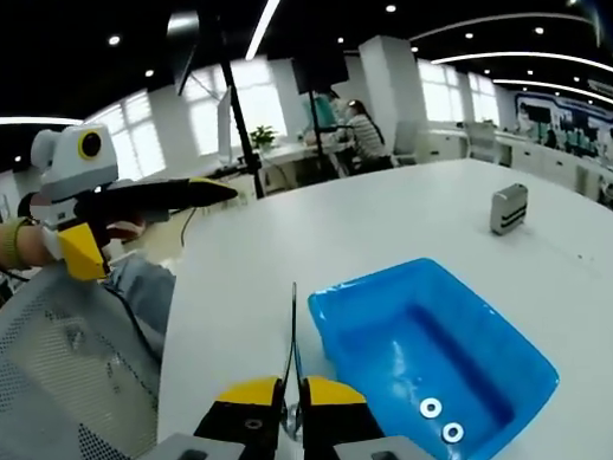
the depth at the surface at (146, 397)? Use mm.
156
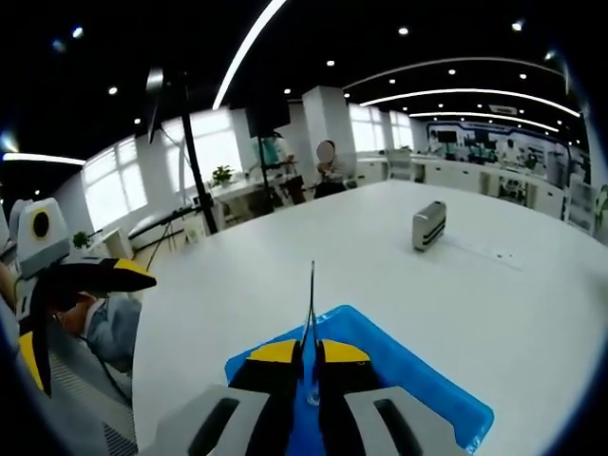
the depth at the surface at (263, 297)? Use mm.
285
